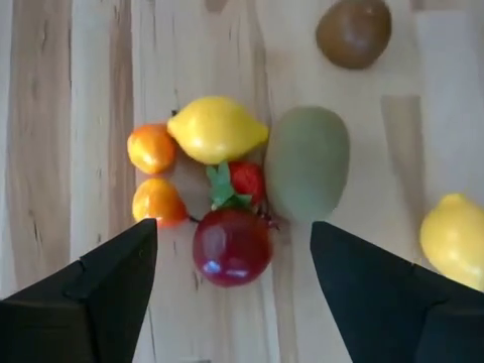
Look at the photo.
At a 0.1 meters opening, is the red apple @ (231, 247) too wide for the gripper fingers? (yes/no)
no
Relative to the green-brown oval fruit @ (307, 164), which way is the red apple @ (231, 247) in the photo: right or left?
left
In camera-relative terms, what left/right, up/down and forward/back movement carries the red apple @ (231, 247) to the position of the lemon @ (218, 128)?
0.006 meters to the left, 0.067 meters up, 0.017 meters forward
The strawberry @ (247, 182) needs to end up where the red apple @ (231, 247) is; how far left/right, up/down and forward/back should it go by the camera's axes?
0.011 meters to the left, 0.035 meters down, 0.020 meters back
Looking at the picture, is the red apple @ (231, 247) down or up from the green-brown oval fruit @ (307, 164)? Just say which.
down
